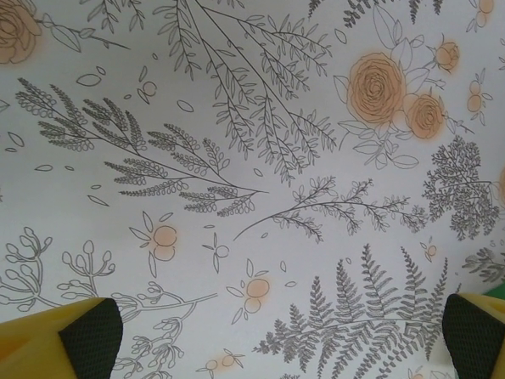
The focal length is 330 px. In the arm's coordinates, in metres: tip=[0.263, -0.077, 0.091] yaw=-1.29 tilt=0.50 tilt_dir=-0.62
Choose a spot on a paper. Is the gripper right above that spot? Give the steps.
Paper: at (277, 167)
Where the gripper would land: (216, 237)
Offset right in the picture ≈ 0.033 m
Offset up in the picture ≈ 0.033 m
Picture right, in the arm's axes = (cos(yaw), sin(yaw)) = (cos(-1.29), sin(-1.29)) = (0.277, -0.961)
Picture up, in the arm's axes = (-sin(yaw), cos(yaw)) = (0.961, 0.277)
Move = offset right × picture right + offset up × picture up = 0.033 × (0.277, -0.961) + 0.033 × (0.961, 0.277) = (0.041, -0.023) m
Goal = tip + move = (0.263, -0.077) + (0.041, -0.023) = (0.304, -0.100) m
Length of the move = √(0.041² + (-0.023)²) = 0.047 m
Lined up (within 0.02 m)? 0.047 ≥ 0.02, so no
